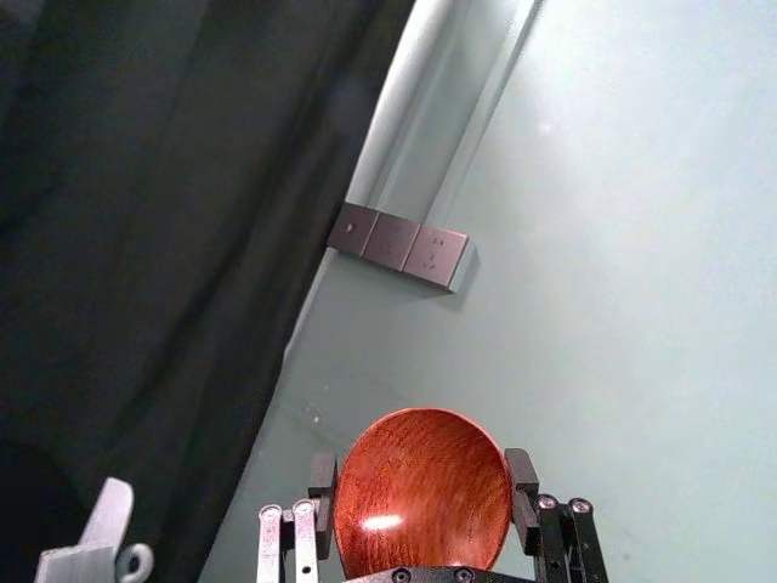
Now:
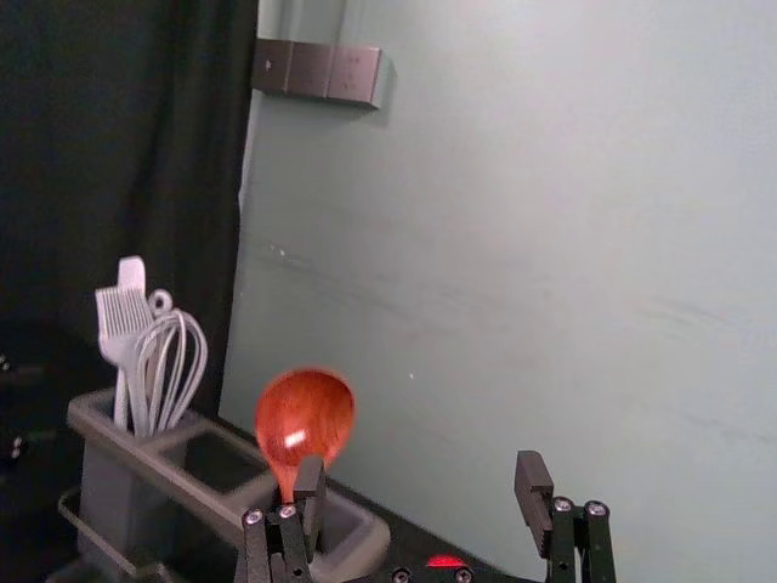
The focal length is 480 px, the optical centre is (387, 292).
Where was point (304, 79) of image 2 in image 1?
[382, 249]
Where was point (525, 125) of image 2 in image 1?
[618, 347]
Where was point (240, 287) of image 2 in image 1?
[261, 445]
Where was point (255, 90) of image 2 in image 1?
[330, 248]
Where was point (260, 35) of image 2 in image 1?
[348, 200]
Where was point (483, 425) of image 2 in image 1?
out of view
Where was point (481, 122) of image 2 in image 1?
[567, 332]
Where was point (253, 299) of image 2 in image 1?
[270, 463]
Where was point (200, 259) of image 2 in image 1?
[227, 407]
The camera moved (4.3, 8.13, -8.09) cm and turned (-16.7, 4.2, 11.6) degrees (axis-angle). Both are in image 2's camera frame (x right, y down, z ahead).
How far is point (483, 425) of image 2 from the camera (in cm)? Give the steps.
Match in image 1: out of view, so can't triangulate
Estimated depth ≈ 80.2 cm
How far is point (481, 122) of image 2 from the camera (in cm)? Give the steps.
Match in image 1: (567, 332)
Lens distortion: small
Corrected for the turn = (567, 332) rotated by (16.7, -4.2, -11.6) degrees = (523, 158)
Shift in x = 523 − 481 = 42 px
Pixels from centre = 523 − 387 = 136 px
Depth = (focal length × move right − pixels from centre × move ahead) / shift = (480 × 4.3 − 136 × (-8.09)) / 42 = (2064 − (-1100.24)) / 42 = 3164.24 / 42 = 75.3 cm
